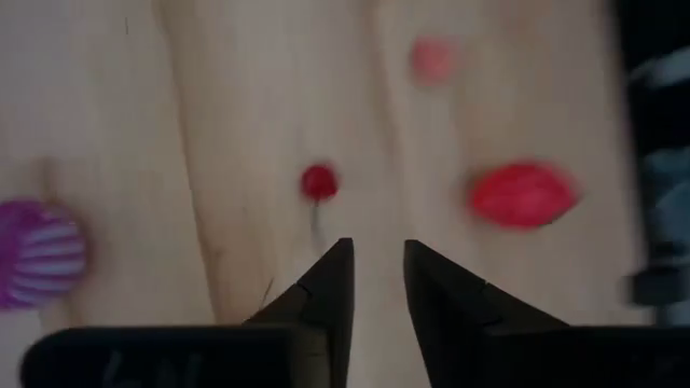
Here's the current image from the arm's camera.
- 5 centimeters forward along the gripper axis — would that still leave it short of the small red cherry at pixel x=319, y=179?
= yes
- Are my fingertips within 30 centimeters of the large red oval fruit at pixel x=523, y=195?
= yes
- pointing line of jaws within 4 centimeters of the small red cherry at pixel x=319, y=179
= yes
